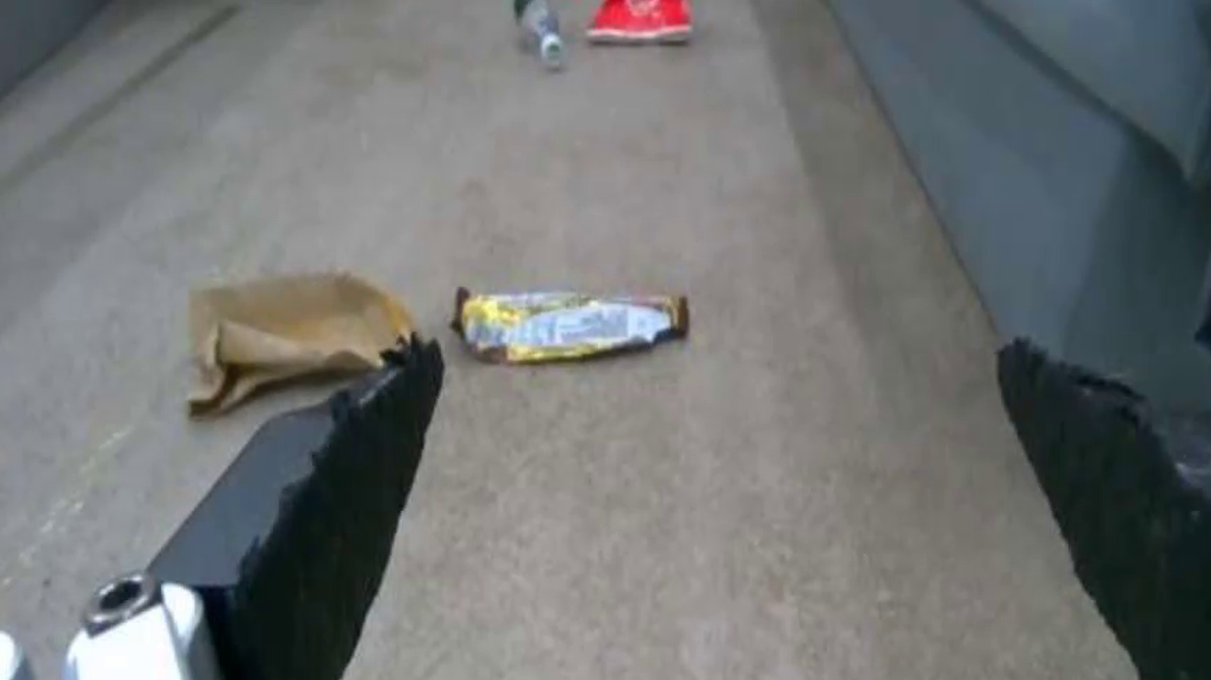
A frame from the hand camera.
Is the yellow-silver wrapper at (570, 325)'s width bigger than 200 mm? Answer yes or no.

No.

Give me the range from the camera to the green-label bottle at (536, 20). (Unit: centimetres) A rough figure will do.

About 100 cm.

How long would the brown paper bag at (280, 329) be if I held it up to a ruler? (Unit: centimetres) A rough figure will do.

About 16 cm.

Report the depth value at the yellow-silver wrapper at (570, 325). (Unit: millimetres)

About 579 mm.

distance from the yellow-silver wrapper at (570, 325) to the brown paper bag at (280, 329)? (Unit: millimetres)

About 227 mm.

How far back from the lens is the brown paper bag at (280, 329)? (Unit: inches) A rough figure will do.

About 21 in.

